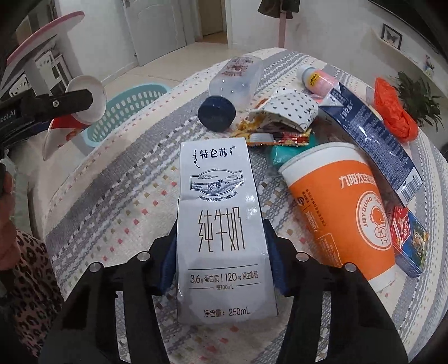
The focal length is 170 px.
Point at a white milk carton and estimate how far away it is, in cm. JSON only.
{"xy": [224, 276], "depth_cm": 8.3}
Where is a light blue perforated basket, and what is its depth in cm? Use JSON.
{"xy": [133, 100], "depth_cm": 46.1}
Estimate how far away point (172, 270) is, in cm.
8.0
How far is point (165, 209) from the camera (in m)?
0.147
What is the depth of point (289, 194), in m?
0.150
